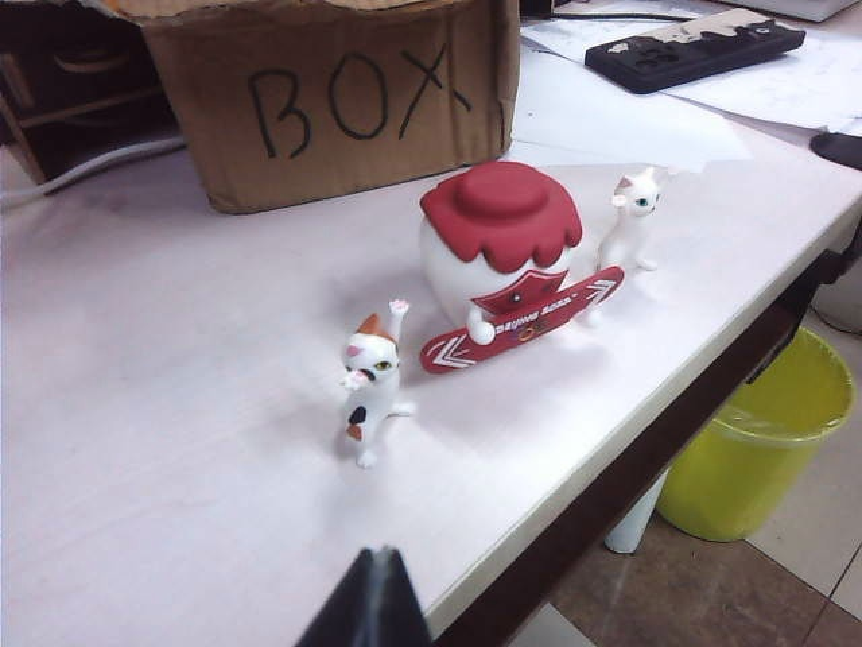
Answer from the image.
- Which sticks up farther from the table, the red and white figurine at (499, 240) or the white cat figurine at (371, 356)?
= red and white figurine
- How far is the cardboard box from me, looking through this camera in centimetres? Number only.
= 32.5
